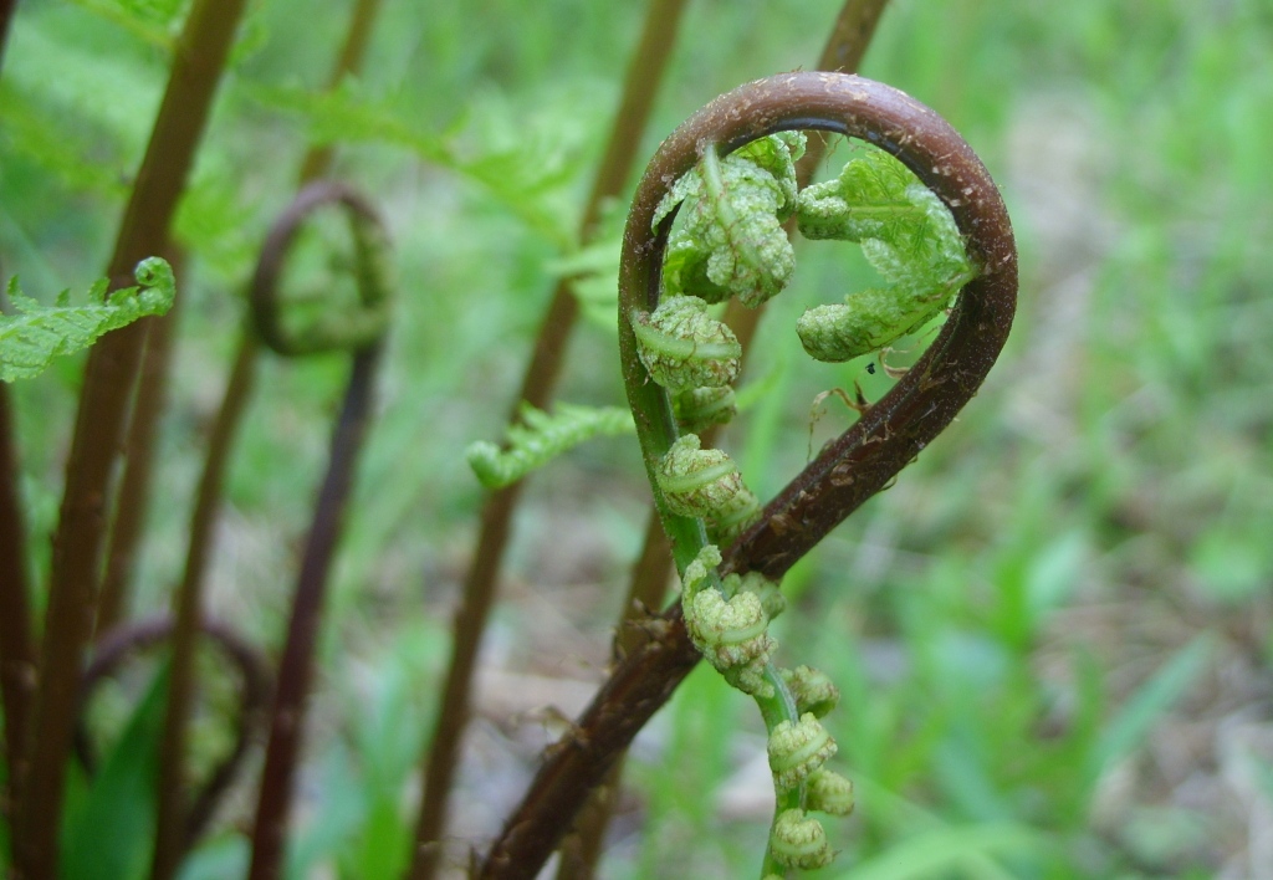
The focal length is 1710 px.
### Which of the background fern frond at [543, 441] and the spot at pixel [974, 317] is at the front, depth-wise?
the spot at pixel [974, 317]

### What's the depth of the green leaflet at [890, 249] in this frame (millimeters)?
165 mm

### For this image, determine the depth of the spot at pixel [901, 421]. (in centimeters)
16.9 cm

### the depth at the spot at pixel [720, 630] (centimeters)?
16.3 cm

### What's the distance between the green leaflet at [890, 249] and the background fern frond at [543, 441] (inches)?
2.1 in

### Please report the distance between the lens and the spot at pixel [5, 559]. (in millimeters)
250 mm

